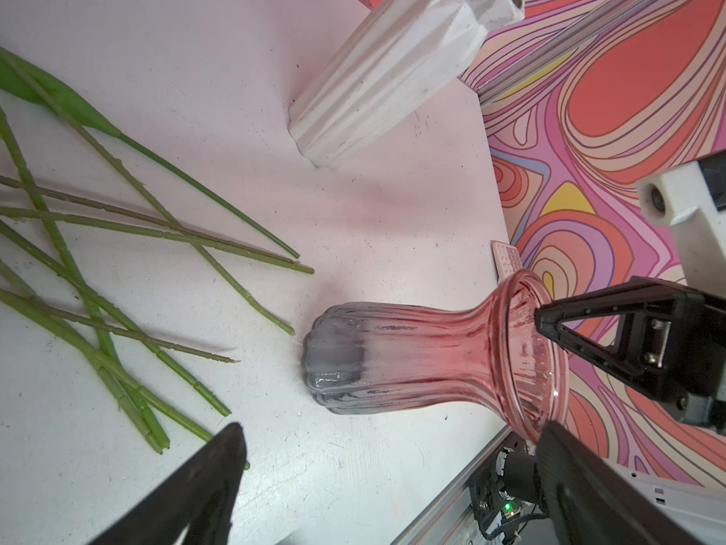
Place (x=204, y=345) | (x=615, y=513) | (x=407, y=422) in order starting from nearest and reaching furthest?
(x=615, y=513) → (x=204, y=345) → (x=407, y=422)

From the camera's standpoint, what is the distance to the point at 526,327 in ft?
0.687

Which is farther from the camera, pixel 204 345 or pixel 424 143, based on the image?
pixel 424 143

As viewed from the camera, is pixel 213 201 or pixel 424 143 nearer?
pixel 213 201

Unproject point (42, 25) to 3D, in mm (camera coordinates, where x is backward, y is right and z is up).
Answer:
(-235, -223, 162)

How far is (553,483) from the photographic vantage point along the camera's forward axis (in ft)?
0.257

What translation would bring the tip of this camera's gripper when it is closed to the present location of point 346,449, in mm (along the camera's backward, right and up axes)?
(-233, -24, -124)

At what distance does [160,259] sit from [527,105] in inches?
32.90

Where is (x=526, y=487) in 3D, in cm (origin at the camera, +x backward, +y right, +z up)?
(-43.4, 24.4, -29.7)

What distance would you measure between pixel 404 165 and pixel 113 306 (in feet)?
1.309

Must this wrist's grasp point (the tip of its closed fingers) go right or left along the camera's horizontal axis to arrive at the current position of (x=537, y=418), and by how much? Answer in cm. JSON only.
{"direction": "right", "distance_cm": 10.4}

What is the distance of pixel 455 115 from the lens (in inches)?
25.37

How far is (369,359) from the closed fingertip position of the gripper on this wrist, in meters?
0.167

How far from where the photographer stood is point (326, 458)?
31.1 centimetres

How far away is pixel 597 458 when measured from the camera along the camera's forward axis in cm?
7.0

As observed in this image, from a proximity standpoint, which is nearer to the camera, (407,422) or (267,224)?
(267,224)

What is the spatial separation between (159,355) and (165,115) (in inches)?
7.33

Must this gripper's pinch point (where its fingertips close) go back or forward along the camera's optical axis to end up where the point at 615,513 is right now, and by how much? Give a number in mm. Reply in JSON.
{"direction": "back", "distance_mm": 37}

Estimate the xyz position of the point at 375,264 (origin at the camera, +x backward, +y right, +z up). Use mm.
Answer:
(-403, 18, 11)

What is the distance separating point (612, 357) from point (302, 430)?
0.265 meters

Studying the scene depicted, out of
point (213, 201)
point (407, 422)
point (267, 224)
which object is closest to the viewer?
point (213, 201)

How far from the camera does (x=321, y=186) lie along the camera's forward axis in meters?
0.370

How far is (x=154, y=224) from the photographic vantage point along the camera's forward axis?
0.834 ft

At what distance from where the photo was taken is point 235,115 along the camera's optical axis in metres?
0.316

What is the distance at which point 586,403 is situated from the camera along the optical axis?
662 millimetres

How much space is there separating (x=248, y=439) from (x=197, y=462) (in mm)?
213

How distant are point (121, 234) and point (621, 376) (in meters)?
0.362
